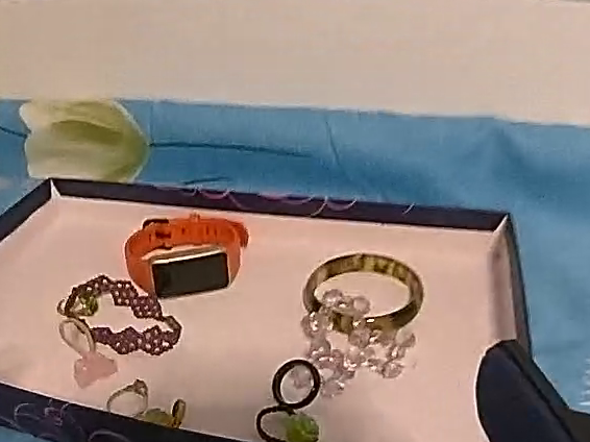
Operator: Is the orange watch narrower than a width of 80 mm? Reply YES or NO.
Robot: YES
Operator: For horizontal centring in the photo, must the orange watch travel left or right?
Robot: Right
